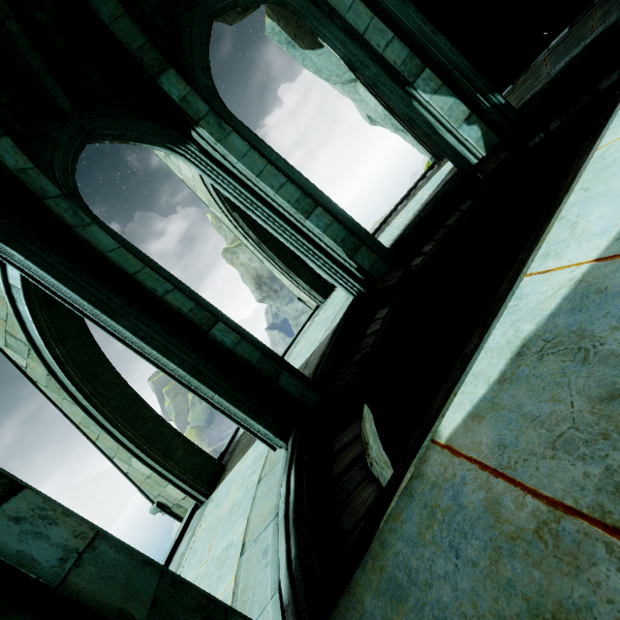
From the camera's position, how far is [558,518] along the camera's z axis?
54.2 inches

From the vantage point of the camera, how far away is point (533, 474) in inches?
62.3

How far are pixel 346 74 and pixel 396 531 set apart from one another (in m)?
10.6

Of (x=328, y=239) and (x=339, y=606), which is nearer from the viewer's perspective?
(x=339, y=606)

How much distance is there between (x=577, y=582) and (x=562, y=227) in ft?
8.47

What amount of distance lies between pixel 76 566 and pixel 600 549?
2.12 m

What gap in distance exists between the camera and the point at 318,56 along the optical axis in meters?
8.66

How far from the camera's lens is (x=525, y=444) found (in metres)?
1.71

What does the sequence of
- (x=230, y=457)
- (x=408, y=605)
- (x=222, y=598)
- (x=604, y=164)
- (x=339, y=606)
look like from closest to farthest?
(x=408, y=605)
(x=339, y=606)
(x=604, y=164)
(x=222, y=598)
(x=230, y=457)

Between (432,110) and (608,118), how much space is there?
10.3ft

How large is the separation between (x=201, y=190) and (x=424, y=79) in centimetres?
568

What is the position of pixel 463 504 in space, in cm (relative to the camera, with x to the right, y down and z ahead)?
(88, 112, 178)

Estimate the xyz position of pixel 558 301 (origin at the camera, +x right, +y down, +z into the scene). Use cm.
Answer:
(175, -6, 218)

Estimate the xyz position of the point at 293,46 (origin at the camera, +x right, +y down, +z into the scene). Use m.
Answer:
(-0.50, -7.80, 9.16)

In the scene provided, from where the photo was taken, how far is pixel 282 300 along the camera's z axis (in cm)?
5147

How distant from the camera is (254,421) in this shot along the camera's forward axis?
168 inches

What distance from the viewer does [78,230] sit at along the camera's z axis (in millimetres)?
4012

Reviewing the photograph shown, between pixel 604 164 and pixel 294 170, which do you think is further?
pixel 294 170

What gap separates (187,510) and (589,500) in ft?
24.2

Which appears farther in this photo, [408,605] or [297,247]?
[297,247]

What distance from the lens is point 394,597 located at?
5.76 feet

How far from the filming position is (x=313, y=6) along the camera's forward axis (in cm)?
569

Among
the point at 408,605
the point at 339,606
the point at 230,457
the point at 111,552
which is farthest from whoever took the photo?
the point at 230,457
